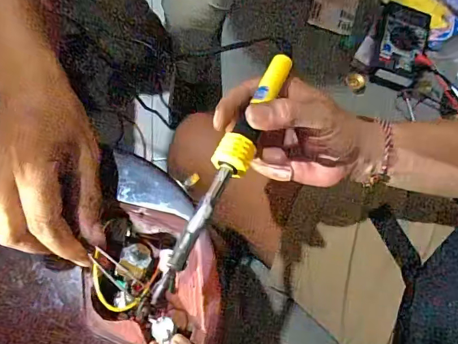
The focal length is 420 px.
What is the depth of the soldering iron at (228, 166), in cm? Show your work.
Edge pixels: (290, 57), (139, 320)
True size across the line of sight: about 21.0 cm
Size in the image = sqrt((290 - 139)^2 + (320 - 57)^2) = 303 px
Depth = focal length * true size / size in the image = 420 * 21.0 / 303 = 29.1 cm
